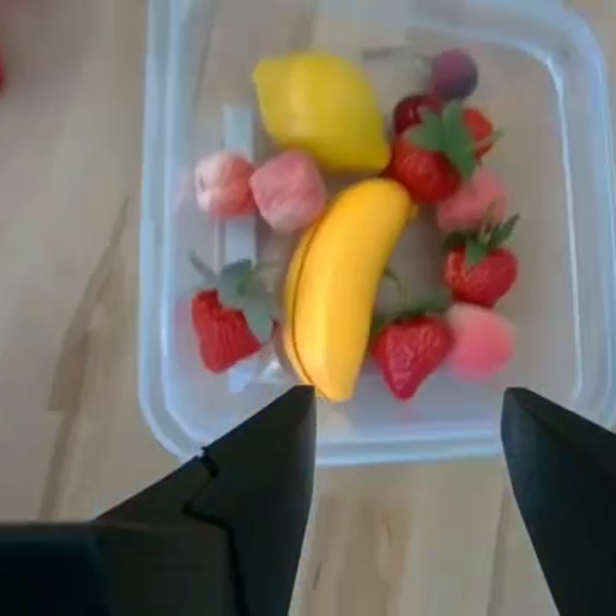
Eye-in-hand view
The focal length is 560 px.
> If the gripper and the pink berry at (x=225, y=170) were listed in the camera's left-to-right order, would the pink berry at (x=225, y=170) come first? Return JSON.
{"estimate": "yes"}
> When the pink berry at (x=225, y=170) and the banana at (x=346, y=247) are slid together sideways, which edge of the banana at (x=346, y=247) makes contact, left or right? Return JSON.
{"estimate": "left"}
